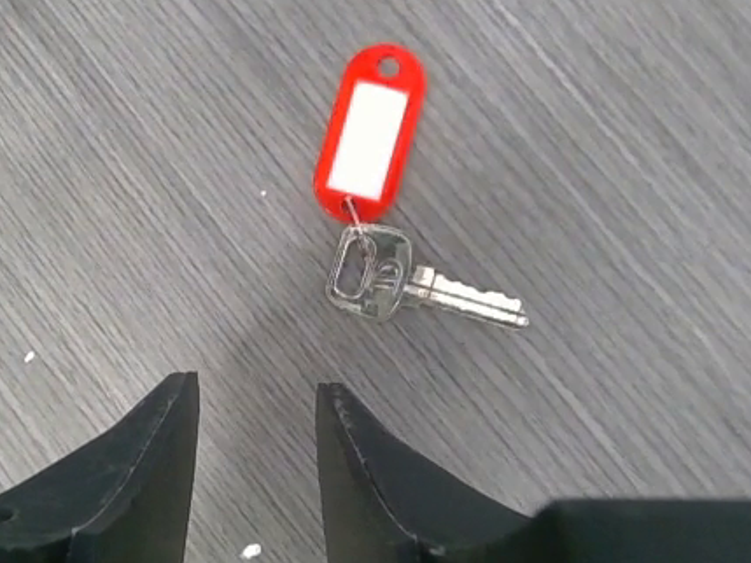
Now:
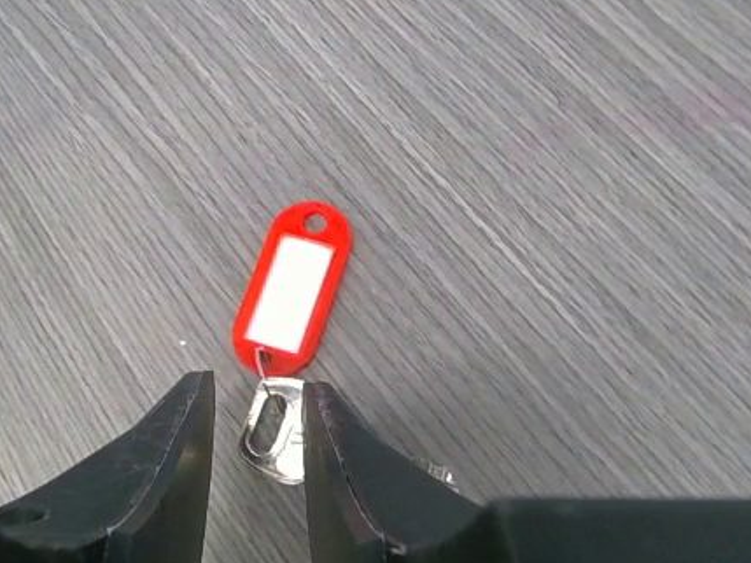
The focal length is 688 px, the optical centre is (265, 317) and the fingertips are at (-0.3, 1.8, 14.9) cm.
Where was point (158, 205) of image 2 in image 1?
[223, 50]
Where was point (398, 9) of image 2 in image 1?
out of view
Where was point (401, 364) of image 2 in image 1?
[475, 206]
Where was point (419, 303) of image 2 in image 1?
[491, 146]
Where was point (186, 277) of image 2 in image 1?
[260, 126]
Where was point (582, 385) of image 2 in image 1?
[638, 220]
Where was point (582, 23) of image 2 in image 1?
out of view
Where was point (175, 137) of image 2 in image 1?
out of view
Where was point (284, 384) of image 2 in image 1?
[367, 231]
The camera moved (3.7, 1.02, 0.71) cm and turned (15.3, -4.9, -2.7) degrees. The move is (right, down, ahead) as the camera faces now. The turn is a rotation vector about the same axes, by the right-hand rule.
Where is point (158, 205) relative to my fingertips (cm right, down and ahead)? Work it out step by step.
In image 1: (223, 50)
Lens distortion: small
With the camera's turn undone = (223, 50) rotated by (-15.3, 4.9, 2.7) degrees = (291, 246)
Parallax in x = 291 − 158 = 133 px
Pixels from centre = 291 − 265 = 26 px
Depth = (focal length × move right − pixels from centre × move ahead) / parallax = (688 × 3.7 − 26 × 0.71) / 133 = (2545.6 − 18.46) / 133 = 2527.14 / 133 = 19.0 cm
Right of the camera = (x − centre x) × depth / focal length = (158 − 265) × 19.0 / 688 = -3.0 cm
Down from the camera = (y − centre y) × depth / focal length = (205 − 317) × 19.0 / 688 = -3.1 cm
From the fingertips = (right, down, depth) − fingertips = (-3.0, -3.1, 19.0) − (-0.3, 1.8, 14.9) = (-2.7, -4.9, 4.1) cm
Between the fingers? no
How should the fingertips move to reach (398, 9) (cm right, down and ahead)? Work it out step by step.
In image 1: out of view, so can't triangulate
Depth by eye ≈ 19.8 cm
Right of the camera ≈ 3.9 cm
Down from the camera ≈ -9.0 cm
From the fingertips = (right, down, depth) − fingertips = (3.9, -9.0, 19.8) − (-0.3, 1.8, 14.9) = (4.2, -10.8, 4.9) cm
Between the fingers? no
